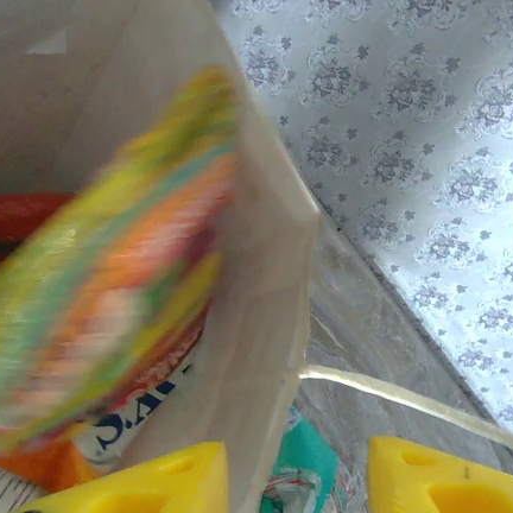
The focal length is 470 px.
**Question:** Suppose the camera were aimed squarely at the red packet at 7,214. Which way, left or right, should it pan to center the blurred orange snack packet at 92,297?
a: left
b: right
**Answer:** b

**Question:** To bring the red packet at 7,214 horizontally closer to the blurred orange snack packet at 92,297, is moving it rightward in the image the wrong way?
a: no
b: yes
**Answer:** a

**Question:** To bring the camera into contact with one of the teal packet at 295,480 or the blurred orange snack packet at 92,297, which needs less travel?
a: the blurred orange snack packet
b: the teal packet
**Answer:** a

